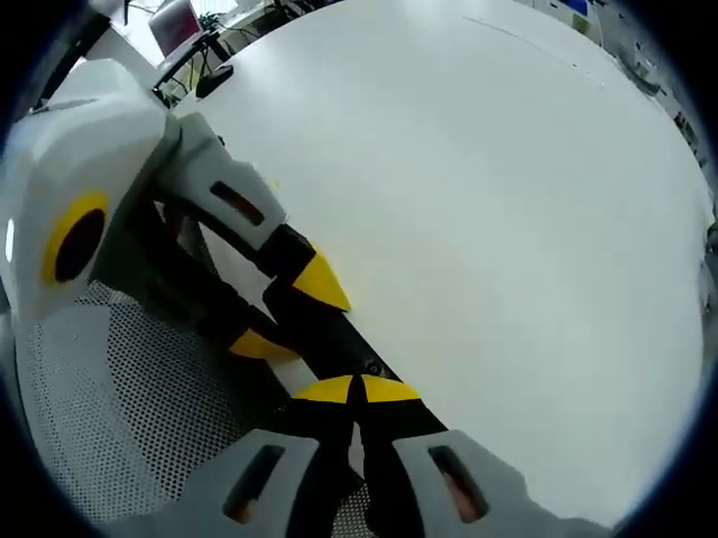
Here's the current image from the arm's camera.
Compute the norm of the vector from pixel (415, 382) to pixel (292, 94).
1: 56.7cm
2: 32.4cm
2
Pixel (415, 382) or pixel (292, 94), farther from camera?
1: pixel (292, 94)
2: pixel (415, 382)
1
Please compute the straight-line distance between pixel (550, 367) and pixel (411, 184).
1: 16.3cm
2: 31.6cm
1
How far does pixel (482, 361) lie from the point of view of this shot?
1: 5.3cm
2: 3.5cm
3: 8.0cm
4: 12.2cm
4
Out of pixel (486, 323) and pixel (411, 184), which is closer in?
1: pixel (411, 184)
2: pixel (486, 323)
2
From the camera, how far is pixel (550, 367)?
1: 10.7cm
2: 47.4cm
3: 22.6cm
1
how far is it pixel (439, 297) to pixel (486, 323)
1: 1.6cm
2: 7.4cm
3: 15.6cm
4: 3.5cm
4
